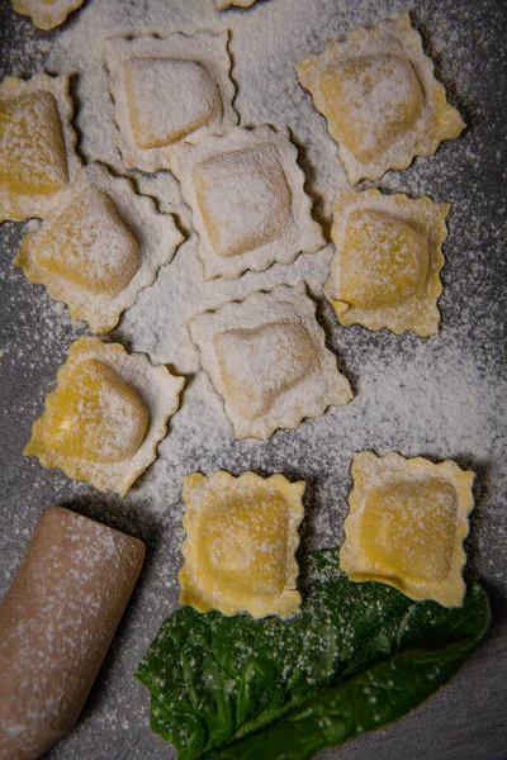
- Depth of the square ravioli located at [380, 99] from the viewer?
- About 30.0 centimetres from the camera.
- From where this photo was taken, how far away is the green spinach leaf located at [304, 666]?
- Its depth is about 30.3 centimetres.
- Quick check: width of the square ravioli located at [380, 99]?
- Approximately 5.0 centimetres.
